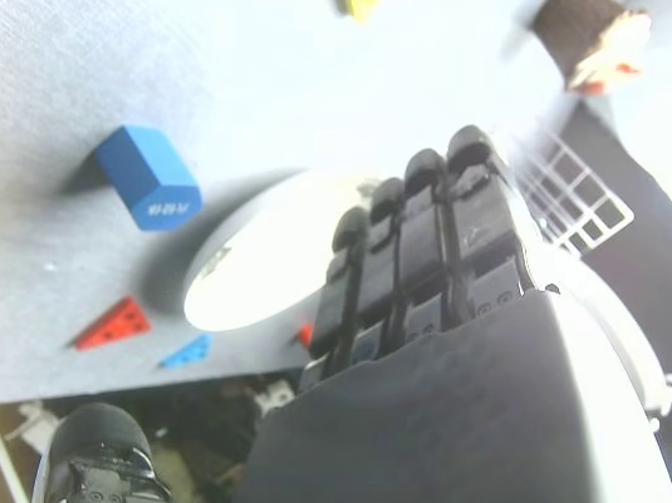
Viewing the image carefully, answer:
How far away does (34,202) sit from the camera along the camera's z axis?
0.188 metres

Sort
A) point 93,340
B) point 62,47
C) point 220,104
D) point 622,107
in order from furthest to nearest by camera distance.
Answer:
point 622,107, point 93,340, point 220,104, point 62,47

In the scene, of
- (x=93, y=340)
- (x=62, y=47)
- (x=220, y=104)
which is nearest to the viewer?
(x=62, y=47)

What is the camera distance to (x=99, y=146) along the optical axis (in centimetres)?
18.5

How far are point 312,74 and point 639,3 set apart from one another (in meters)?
0.398

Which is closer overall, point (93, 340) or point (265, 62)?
point (265, 62)

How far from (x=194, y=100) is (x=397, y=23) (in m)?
0.119

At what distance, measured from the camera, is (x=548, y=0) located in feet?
1.003

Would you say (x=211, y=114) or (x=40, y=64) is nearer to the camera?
(x=40, y=64)

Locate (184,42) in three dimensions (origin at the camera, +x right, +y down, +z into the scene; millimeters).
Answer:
(-59, -81, 173)

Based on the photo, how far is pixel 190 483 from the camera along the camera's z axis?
2010 mm

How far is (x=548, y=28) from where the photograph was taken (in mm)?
311

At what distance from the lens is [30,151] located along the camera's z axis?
0.170 m

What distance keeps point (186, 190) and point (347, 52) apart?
0.379 ft

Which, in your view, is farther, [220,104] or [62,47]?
[220,104]

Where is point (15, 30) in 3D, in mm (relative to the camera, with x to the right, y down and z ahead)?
(-98, -68, 137)

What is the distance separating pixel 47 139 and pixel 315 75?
0.127m

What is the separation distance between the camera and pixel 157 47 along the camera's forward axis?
0.169 m

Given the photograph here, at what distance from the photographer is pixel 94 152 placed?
0.186 meters

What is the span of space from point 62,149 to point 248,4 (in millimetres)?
95

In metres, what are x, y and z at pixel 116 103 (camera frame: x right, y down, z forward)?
(-0.087, -0.058, 0.176)

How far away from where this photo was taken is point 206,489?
2018mm

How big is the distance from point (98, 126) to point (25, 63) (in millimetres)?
35
